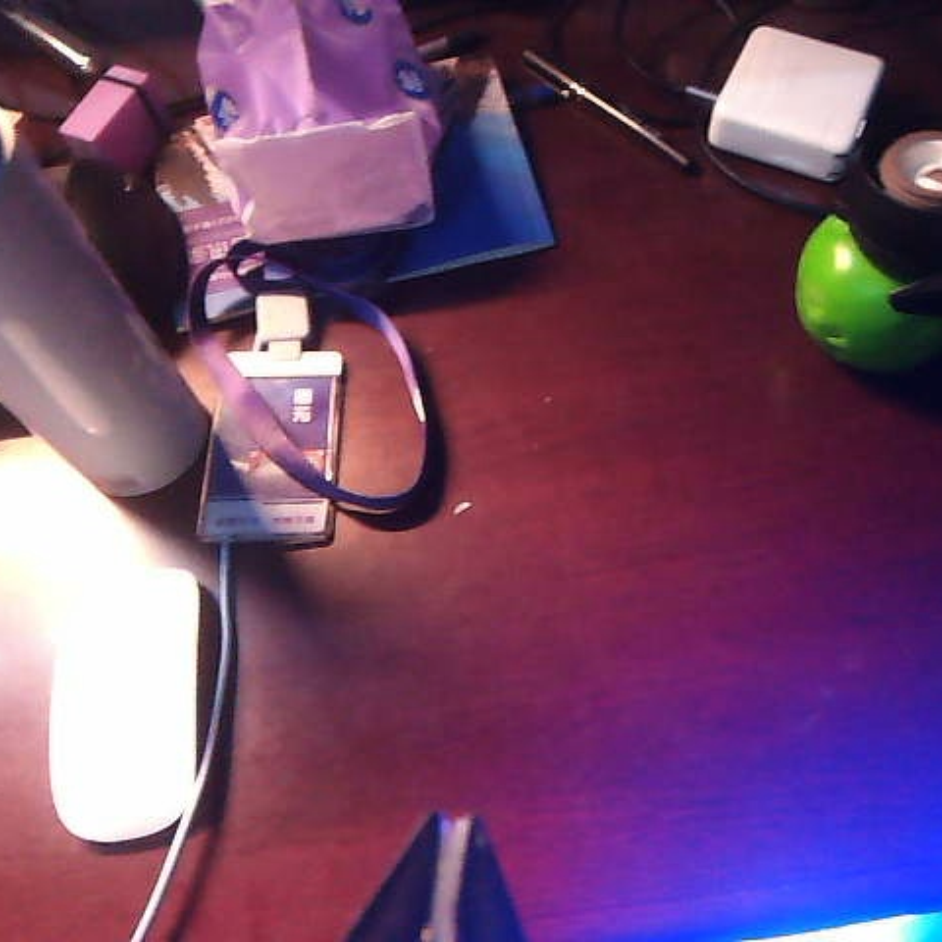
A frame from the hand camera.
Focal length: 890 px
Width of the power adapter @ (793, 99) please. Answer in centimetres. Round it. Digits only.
8
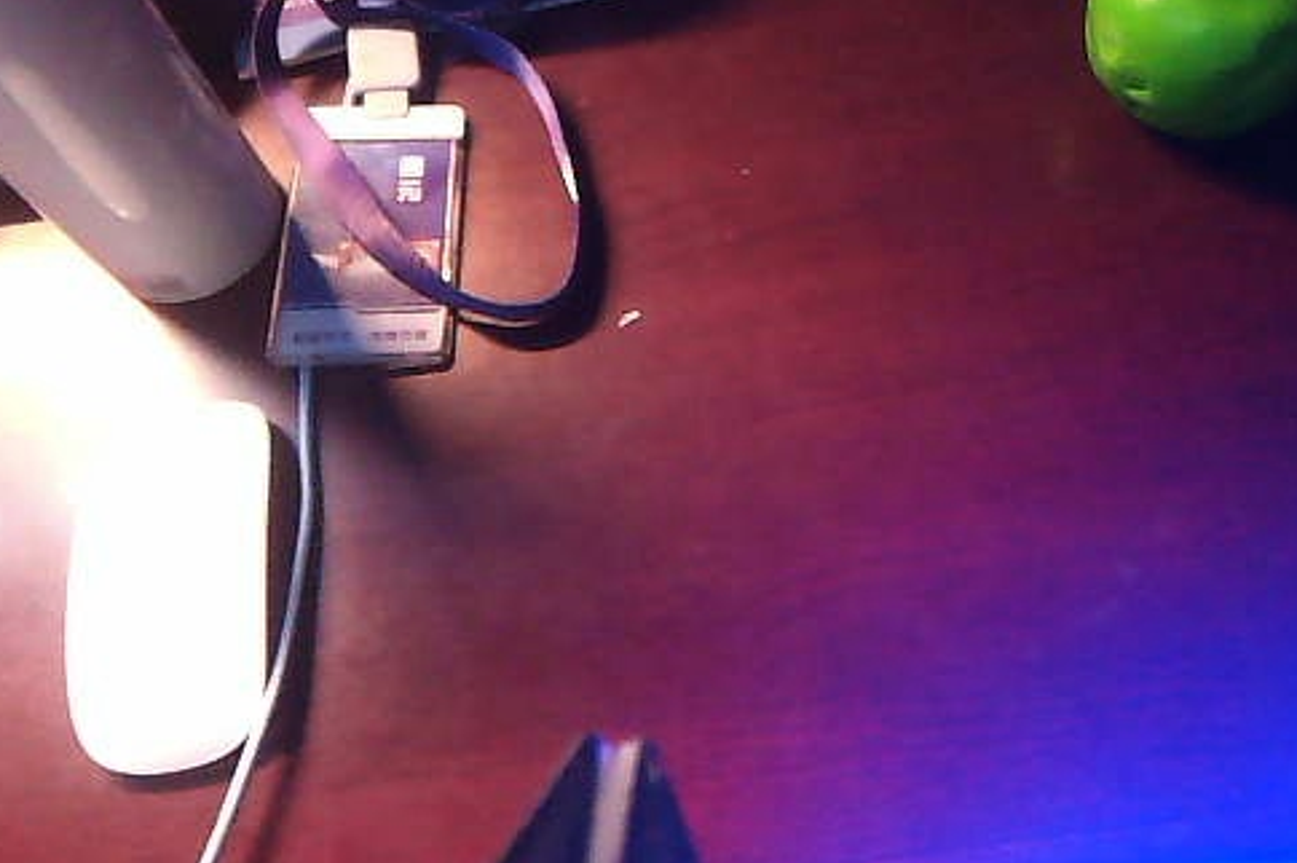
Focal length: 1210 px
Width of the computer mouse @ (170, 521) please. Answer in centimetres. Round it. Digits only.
6
